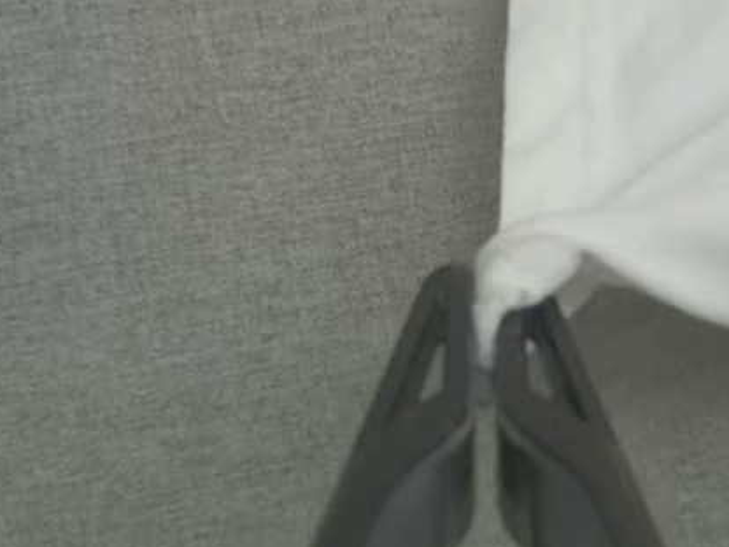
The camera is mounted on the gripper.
viewer distance to the spot at pixel (97, 72) - 15.8 cm
the spot at pixel (647, 132) camera depth - 13.9 cm
the spot at pixel (314, 316) camera range - 15.0 cm
the spot at pixel (72, 286) camera depth - 15.0 cm
depth at the spot at pixel (28, 32) - 16.0 cm
sensor-to-spot at pixel (260, 151) distance - 15.6 cm
camera-to-spot at pixel (44, 202) distance - 15.3 cm
